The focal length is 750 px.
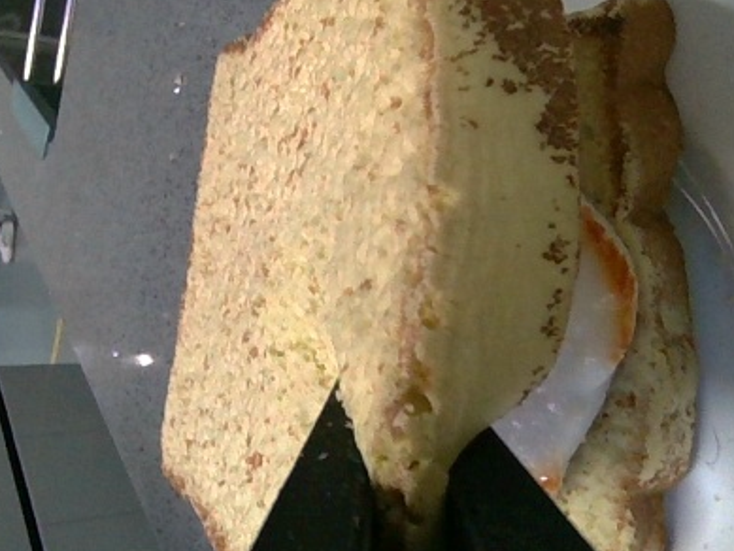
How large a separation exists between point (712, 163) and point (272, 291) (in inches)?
3.67

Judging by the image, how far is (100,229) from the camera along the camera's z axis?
560 mm

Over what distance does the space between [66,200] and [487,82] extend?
0.637 meters

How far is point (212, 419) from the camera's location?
0.161 m

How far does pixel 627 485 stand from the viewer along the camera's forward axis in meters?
0.147

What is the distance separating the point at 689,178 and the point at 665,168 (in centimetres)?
1.6

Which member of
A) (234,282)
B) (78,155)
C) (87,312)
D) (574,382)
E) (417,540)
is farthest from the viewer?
(78,155)

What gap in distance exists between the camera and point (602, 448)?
0.476ft

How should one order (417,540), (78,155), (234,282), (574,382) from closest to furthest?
(417,540)
(574,382)
(234,282)
(78,155)

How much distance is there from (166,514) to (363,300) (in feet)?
1.257

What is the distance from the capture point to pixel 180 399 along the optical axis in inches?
7.22

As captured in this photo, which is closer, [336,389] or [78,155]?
[336,389]

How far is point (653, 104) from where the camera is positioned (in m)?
0.147

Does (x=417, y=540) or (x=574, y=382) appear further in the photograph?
(x=574, y=382)

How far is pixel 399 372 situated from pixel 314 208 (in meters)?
0.044

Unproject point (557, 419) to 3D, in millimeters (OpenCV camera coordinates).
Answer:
(33, 25, 135)

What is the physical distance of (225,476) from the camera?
150 millimetres

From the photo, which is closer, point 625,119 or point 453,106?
point 453,106

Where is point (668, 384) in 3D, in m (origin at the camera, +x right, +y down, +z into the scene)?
(0.056, 0.020, 0.147)

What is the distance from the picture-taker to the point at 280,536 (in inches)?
2.73

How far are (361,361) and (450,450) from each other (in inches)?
0.51

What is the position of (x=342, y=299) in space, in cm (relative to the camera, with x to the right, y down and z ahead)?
(-0.3, 0.3, 9.0)

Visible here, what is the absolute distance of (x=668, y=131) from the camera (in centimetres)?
14.9
